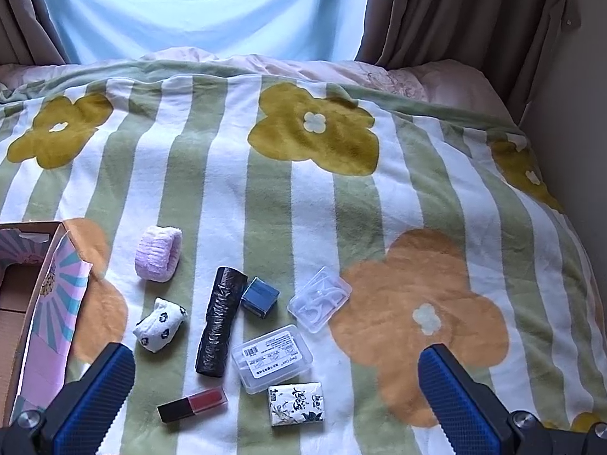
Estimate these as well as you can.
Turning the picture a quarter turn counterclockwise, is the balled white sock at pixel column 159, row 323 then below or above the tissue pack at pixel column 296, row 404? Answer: Below.
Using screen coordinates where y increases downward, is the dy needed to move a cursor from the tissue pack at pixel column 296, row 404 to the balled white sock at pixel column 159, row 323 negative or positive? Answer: Negative.
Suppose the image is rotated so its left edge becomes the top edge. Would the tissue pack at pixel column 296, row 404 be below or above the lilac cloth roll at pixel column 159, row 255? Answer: Below.
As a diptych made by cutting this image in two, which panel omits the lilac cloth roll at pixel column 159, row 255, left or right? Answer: Right.
